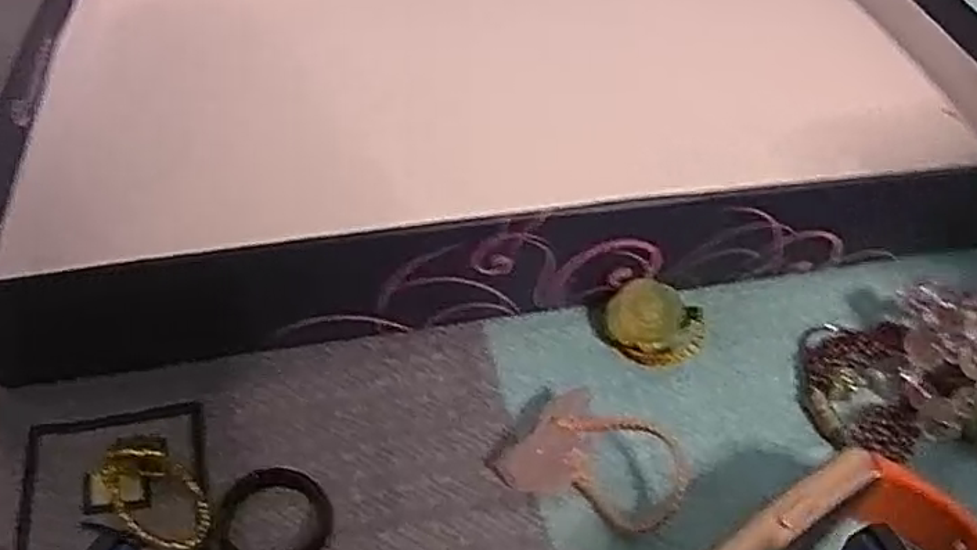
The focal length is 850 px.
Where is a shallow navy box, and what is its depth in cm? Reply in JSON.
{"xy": [526, 293], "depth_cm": 18.1}
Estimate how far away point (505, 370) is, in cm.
17.7
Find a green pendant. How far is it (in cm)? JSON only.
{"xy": [651, 320], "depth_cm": 17.9}
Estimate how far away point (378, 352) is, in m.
0.179
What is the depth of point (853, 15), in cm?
29.1
